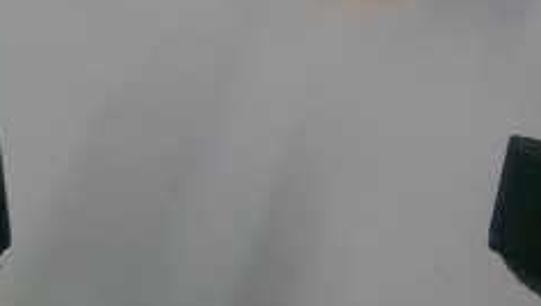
How far does the spot at pixel <217, 158> lie from the point of view of this shot? Roughly is fine.

The spot at pixel <217, 158> sits about 26 cm away.

Give the depth of the spot at pixel <245, 133> relative to the camera. Roughly is fine.

I'd say 27 cm.

distance from camera to the spot at pixel <112, 133>? Roughly is fine.

Close to 27 cm.

In this picture, how far from the camera is the spot at pixel <332, 92>? Roughly is fine.

Close to 28 cm.

distance from camera to the spot at pixel <78, 195>? Roughly is fine.

Estimated at 26 cm.

Depth of the spot at pixel <407, 220> from the viewer? Roughly is fine.

Close to 24 cm.

